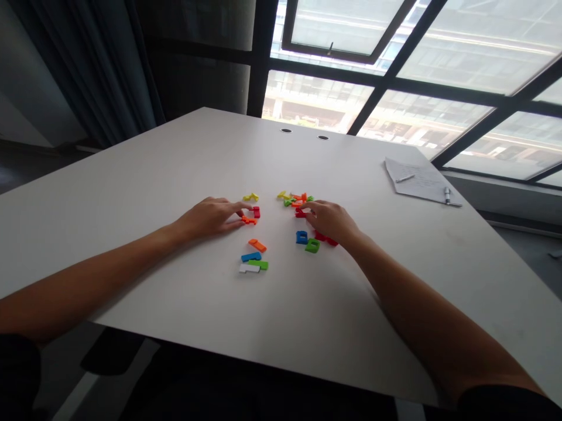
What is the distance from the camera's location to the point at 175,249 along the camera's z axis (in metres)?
0.29

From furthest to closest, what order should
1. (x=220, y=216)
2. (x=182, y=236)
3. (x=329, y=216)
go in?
(x=329, y=216) > (x=220, y=216) > (x=182, y=236)

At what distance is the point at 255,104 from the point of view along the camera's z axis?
1417 mm

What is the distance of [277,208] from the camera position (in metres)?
0.49

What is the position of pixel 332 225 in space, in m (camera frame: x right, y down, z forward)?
(0.095, 0.037, 0.361)

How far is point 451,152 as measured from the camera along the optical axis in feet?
5.45

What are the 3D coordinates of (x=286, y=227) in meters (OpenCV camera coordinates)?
(0.012, 0.055, 0.440)

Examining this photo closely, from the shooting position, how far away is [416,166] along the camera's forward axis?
867 mm

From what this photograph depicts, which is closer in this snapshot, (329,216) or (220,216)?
(220,216)

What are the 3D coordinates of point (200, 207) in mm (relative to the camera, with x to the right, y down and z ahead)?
(-158, -9, 344)

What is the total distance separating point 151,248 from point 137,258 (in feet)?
0.08

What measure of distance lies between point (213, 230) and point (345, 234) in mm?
240

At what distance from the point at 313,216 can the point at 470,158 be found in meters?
2.27

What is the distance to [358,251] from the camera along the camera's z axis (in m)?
0.33

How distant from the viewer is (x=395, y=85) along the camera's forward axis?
50.75 inches

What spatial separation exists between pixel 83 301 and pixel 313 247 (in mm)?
387

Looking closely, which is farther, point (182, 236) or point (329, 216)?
point (329, 216)

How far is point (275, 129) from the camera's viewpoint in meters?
1.12

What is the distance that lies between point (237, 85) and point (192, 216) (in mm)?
1568

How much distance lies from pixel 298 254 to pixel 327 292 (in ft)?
0.33

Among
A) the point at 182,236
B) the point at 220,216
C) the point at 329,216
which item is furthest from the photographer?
the point at 329,216

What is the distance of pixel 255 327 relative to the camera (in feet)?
0.89
